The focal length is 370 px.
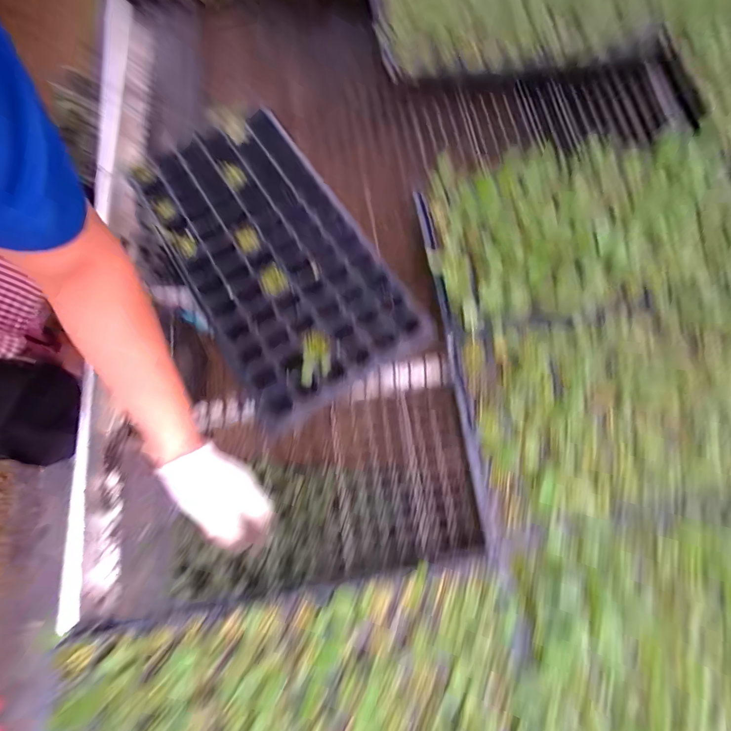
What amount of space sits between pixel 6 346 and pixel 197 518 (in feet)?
1.410

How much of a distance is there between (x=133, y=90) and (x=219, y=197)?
1.040ft

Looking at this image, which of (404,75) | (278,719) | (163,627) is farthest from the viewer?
(404,75)

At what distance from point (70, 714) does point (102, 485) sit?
0.770 ft

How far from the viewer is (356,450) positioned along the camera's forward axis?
537 millimetres

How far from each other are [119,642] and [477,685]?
402mm

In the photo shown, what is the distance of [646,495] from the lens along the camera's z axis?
0.462m

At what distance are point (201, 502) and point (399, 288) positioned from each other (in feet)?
1.253

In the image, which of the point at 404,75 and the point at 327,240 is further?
the point at 404,75

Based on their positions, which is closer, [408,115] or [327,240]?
[327,240]

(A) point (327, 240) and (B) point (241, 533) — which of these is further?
(A) point (327, 240)

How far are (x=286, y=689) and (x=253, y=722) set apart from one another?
0.041 meters

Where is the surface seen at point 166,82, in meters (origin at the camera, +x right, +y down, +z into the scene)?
(-0.392, -0.557, 0.721)

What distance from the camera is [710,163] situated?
1.845 ft

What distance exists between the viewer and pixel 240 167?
0.601 m

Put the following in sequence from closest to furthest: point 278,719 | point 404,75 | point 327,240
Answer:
1. point 278,719
2. point 327,240
3. point 404,75

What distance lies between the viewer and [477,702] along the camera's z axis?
0.398 metres

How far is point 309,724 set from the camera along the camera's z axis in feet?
1.284

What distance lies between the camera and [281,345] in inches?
20.25

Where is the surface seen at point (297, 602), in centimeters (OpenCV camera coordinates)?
(-8.3, 28.9, 44.5)

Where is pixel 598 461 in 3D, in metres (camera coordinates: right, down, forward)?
(0.304, 0.125, 0.477)

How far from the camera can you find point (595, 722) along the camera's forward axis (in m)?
0.384

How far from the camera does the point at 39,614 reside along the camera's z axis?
0.759m
